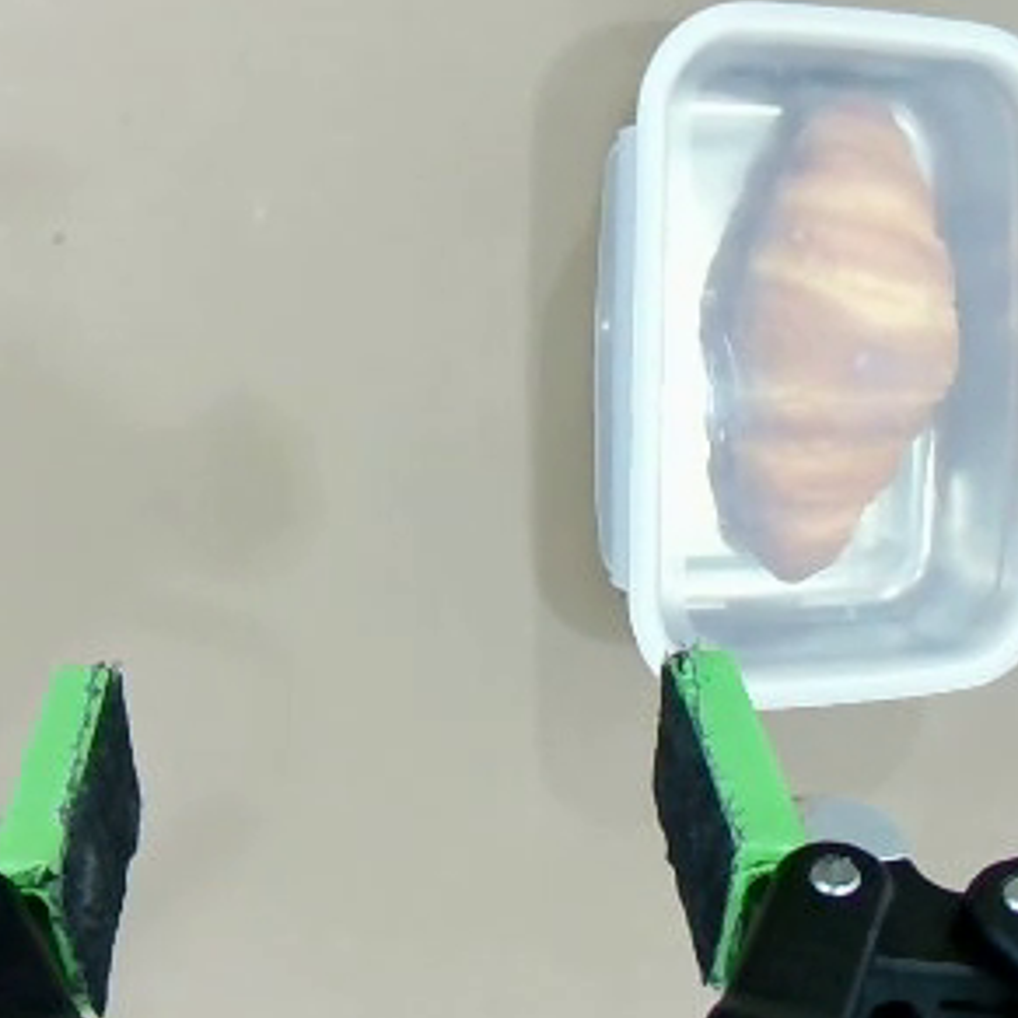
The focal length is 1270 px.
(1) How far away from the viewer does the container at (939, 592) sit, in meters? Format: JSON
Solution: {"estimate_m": 0.395}
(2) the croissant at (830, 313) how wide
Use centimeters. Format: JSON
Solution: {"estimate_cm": 7.7}
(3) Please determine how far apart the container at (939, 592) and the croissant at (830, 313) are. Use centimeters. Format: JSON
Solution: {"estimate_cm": 10.1}
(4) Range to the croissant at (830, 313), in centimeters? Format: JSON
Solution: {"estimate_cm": 38.3}
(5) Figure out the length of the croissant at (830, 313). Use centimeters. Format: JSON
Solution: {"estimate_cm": 13.8}
